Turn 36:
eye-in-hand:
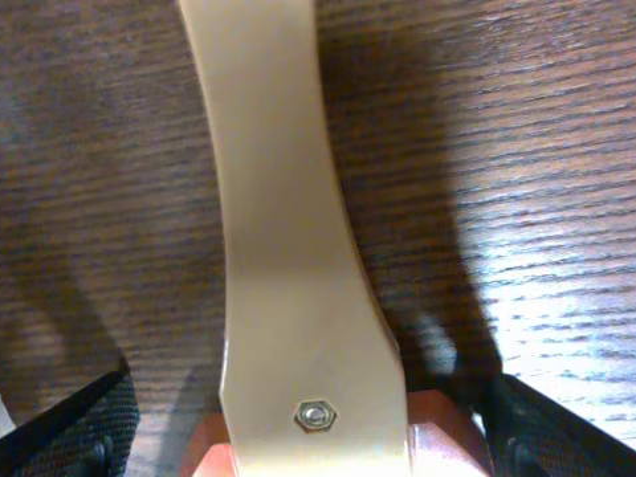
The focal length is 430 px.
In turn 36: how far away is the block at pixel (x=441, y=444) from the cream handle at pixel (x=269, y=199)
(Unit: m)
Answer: Looks like 0.056 meters.
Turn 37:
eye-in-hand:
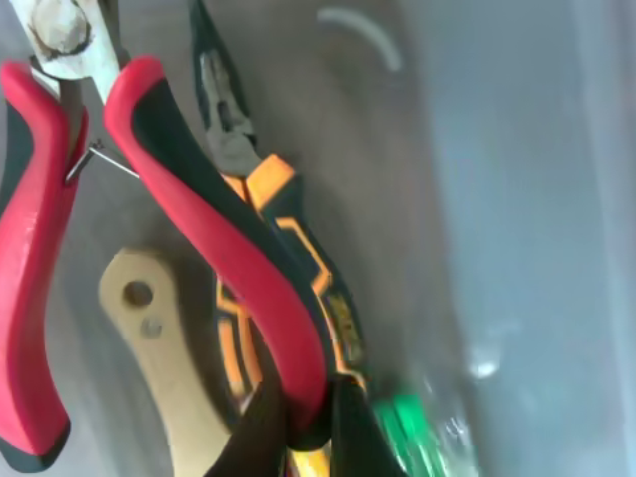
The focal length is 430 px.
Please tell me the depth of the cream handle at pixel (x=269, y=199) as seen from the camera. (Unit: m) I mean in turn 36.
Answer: I'd say 0.064 meters.
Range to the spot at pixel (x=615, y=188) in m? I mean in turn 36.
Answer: I'd estimate 0.084 meters.
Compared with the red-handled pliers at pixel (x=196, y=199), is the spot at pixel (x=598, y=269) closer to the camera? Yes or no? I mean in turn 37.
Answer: No
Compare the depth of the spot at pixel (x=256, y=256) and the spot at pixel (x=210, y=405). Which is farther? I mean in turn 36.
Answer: It would be the spot at pixel (x=210, y=405).
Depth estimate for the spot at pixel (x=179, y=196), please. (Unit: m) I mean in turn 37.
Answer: The camera is 0.082 meters from the spot at pixel (x=179, y=196).
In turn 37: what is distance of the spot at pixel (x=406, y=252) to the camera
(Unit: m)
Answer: Depth: 0.186 meters.
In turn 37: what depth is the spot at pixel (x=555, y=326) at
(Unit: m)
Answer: Its depth is about 0.200 meters.
